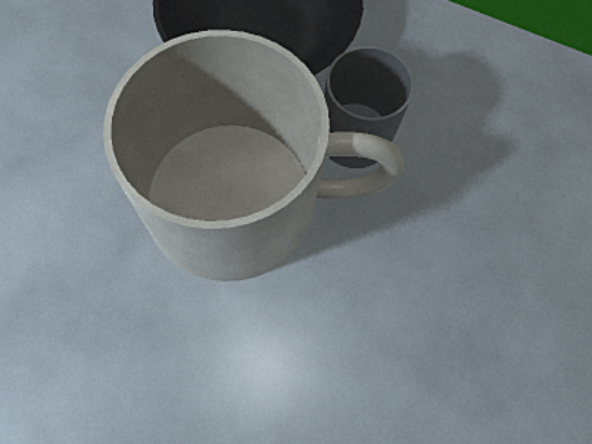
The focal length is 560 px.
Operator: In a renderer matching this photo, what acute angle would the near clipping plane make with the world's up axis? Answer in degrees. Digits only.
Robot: 70
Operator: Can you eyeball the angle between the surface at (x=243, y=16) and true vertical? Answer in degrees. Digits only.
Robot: 90
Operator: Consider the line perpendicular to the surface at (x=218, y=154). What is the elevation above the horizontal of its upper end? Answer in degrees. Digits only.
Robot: 90
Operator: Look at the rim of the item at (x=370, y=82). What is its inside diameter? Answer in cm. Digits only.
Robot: 3.8
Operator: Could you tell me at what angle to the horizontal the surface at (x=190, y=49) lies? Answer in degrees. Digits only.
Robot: 90
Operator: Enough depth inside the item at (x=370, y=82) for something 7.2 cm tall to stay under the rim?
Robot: no
